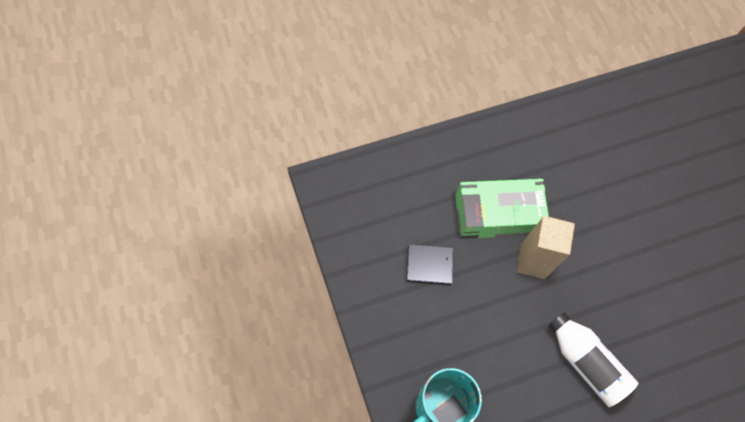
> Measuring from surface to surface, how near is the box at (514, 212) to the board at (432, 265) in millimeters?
22 mm
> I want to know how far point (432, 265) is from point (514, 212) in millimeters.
142 mm
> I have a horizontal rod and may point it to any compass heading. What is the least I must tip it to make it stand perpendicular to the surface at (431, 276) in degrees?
89°
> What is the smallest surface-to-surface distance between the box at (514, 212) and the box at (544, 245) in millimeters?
13 mm
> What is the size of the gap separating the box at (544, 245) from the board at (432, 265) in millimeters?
97 mm
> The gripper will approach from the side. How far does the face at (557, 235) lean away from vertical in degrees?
90°
